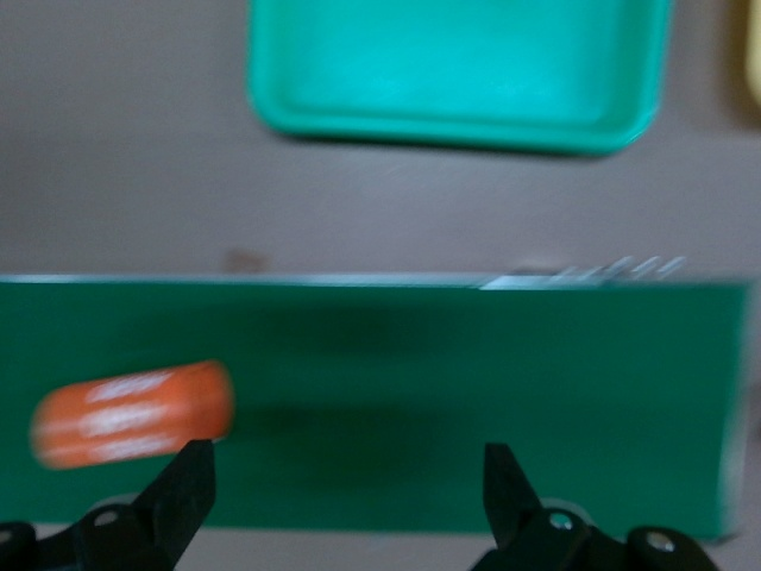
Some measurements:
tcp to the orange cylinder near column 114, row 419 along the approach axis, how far 2.2 inches
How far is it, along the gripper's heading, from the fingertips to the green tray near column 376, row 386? 3.6 inches
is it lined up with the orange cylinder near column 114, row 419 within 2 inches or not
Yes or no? No
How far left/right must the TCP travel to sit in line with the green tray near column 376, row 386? Right by 0.3 inches
